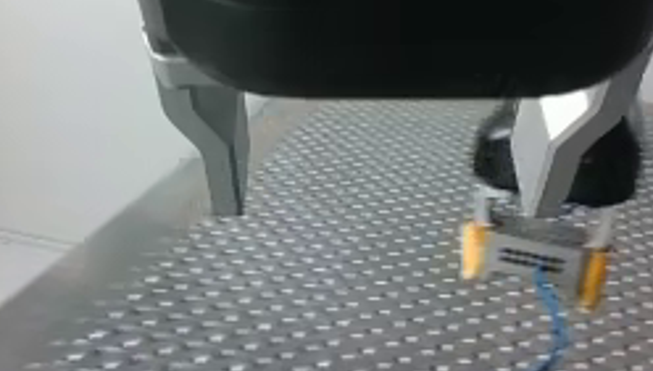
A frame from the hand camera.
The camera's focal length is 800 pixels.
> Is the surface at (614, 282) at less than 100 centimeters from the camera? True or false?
True
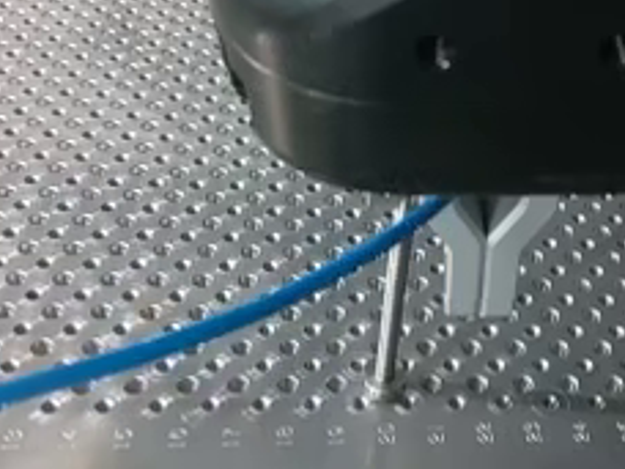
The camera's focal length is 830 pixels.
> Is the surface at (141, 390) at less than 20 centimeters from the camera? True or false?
False
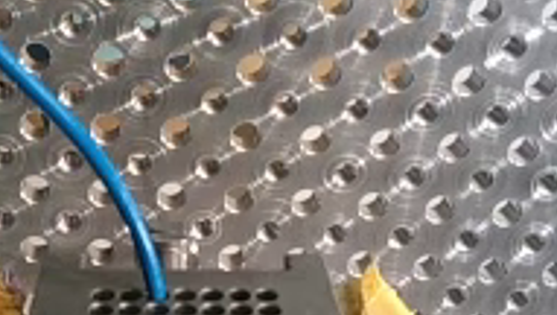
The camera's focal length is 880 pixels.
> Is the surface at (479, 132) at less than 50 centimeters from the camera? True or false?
True
